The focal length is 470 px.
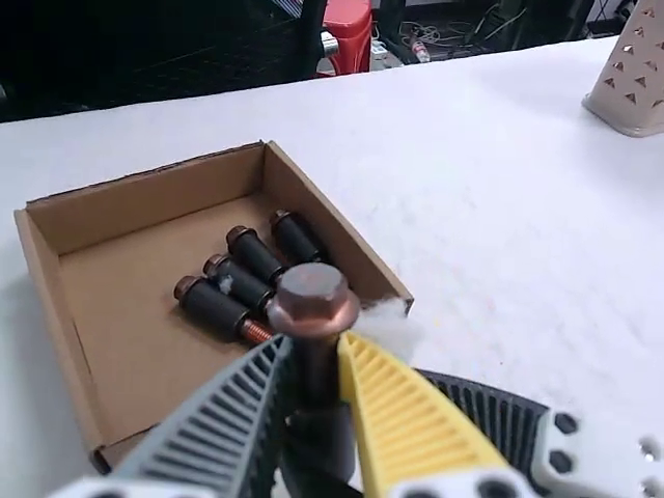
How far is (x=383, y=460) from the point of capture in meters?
0.084

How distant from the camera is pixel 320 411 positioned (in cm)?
12.1

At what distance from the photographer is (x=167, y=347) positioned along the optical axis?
0.255m

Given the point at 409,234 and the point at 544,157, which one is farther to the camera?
the point at 544,157

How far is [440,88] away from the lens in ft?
1.556

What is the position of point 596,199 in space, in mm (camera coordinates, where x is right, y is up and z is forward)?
(206, 38, 369)

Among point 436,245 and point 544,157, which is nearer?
point 436,245

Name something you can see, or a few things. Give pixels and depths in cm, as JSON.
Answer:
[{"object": "bolt", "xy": [316, 296], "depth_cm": 11.0}, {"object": "box", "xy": [47, 260], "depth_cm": 25.0}]

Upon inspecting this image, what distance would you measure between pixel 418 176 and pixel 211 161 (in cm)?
16.5

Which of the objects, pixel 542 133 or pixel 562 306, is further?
pixel 542 133

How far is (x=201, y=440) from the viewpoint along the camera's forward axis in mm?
87

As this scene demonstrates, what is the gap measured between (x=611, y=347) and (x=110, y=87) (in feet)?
2.338

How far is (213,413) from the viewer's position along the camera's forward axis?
9.3 centimetres

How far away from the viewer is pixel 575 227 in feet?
1.129

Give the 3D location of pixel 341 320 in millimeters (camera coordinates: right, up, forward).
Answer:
(2, -18, 114)

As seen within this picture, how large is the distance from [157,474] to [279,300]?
4.8cm

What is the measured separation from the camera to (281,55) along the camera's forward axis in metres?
0.792

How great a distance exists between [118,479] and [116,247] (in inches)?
9.61
